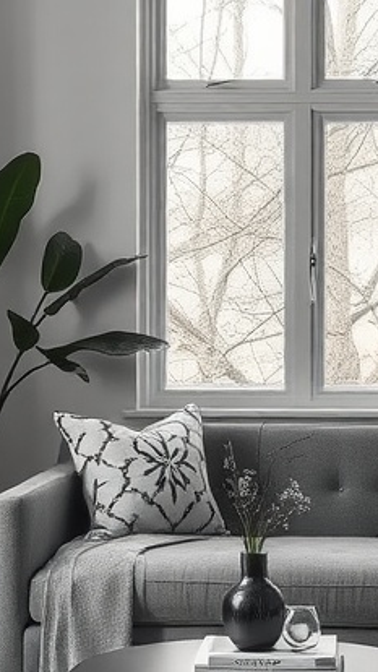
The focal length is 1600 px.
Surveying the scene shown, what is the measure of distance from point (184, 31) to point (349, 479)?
5.51ft

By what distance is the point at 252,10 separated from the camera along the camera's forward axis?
5519mm

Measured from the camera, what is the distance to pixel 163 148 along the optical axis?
18.2ft

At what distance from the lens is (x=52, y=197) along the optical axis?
5433 millimetres

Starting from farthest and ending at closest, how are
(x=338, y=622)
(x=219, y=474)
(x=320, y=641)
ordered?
(x=219, y=474) → (x=338, y=622) → (x=320, y=641)

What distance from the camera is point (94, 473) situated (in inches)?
187

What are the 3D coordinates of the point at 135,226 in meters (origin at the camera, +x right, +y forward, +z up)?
(-0.18, 5.40, 0.37)

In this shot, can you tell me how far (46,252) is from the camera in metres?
5.28

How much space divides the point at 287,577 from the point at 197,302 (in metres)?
1.48

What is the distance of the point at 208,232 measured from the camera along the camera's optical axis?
5.54 m

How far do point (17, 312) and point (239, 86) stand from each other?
1086mm

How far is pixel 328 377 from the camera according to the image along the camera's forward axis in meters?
5.51

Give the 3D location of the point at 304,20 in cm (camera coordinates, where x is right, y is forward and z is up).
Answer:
(39, 545, 108)

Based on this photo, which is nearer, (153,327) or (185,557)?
(185,557)

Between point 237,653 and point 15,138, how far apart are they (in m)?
2.63

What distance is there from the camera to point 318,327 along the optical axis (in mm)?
5483

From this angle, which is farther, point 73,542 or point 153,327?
point 153,327

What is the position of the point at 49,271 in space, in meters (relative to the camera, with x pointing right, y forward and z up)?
(-0.45, 5.26, 0.21)

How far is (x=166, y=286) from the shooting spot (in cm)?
555

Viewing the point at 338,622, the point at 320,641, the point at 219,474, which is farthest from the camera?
the point at 219,474

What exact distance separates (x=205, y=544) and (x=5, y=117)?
174cm

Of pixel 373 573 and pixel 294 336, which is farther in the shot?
pixel 294 336

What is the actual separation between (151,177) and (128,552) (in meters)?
1.59
